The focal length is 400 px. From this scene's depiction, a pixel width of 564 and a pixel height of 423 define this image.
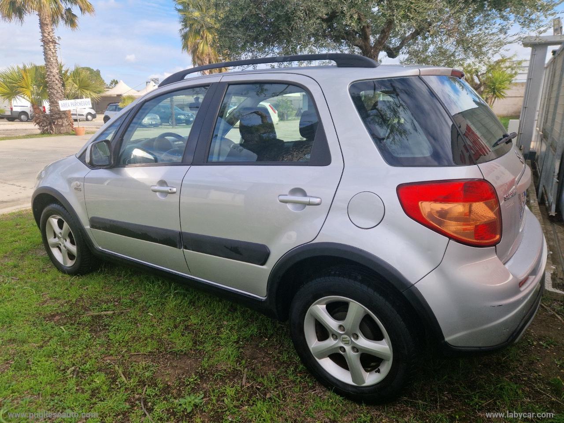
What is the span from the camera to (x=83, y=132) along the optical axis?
1919 centimetres

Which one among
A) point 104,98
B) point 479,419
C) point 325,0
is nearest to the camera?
point 479,419

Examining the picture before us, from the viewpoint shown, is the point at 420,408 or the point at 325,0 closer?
the point at 420,408

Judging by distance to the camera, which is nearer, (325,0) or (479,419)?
(479,419)

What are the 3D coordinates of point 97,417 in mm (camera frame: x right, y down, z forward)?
(-918, 1023, 2004)

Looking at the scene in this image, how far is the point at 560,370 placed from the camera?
225 cm

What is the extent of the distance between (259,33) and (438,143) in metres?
5.91

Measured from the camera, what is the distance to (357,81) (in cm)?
200

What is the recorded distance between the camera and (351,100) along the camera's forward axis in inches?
77.6

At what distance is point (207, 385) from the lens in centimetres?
222

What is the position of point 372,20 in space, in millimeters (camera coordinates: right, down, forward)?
(1384, -2942, 6184)

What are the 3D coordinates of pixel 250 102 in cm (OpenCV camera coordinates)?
(-19, -65, 241)

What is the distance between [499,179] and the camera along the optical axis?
1.84 meters

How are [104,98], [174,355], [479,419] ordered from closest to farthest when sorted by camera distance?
[479,419] < [174,355] < [104,98]

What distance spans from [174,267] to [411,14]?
530 cm

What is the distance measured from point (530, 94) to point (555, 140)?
3363 millimetres

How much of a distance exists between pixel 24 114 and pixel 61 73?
15.9 metres

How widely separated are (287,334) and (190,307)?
803 millimetres

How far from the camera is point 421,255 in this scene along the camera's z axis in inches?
67.4

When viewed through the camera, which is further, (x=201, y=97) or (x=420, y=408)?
(x=201, y=97)

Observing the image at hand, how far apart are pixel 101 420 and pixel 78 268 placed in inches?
69.9

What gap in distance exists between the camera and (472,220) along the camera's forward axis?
170 cm

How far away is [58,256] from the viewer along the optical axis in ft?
11.8
